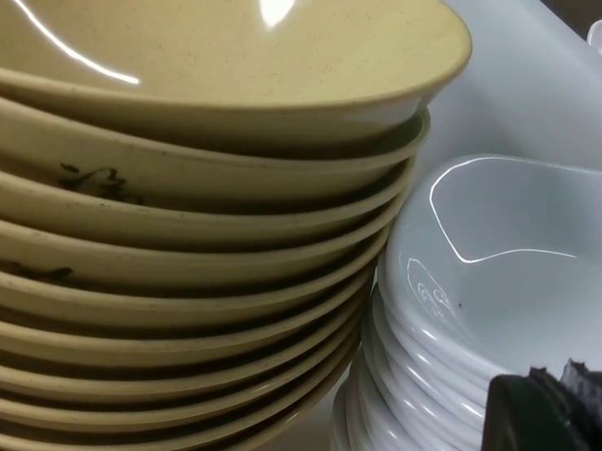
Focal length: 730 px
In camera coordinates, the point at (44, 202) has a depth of 18.4 centimeters.
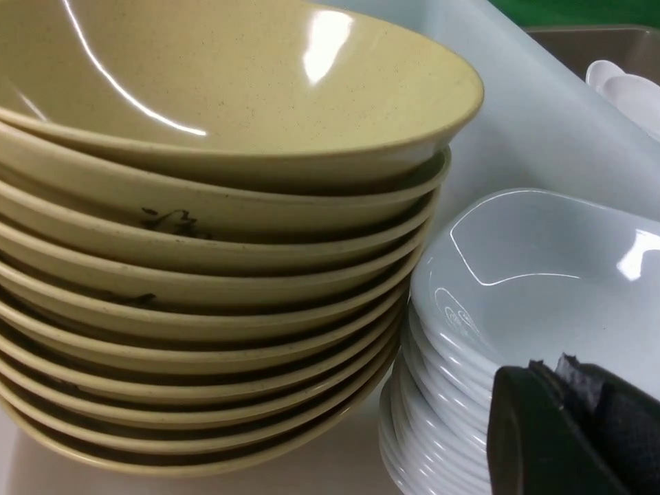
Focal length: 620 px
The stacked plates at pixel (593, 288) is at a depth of 29.5 centimeters.
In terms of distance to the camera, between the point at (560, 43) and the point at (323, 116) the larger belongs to the point at (560, 43).
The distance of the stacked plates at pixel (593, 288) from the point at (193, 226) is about 19.6 centimeters.
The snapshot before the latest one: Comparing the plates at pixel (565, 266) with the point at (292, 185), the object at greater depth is the plates at pixel (565, 266).
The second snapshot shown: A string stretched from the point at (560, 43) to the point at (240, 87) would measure 42.6 centimeters.
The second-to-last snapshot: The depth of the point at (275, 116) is 18.9 centimeters.
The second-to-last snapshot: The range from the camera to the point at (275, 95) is 33.2 centimeters.
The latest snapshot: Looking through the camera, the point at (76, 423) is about 23.8 centimeters away.
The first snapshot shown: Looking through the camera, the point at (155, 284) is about 20.4 centimeters away.
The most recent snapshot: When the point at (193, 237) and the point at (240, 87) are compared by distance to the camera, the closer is the point at (193, 237).
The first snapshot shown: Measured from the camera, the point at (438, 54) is 27.5 centimeters away.
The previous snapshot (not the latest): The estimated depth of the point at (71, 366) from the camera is 21.6 centimeters.
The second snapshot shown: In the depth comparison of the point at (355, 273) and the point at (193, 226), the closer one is the point at (193, 226).
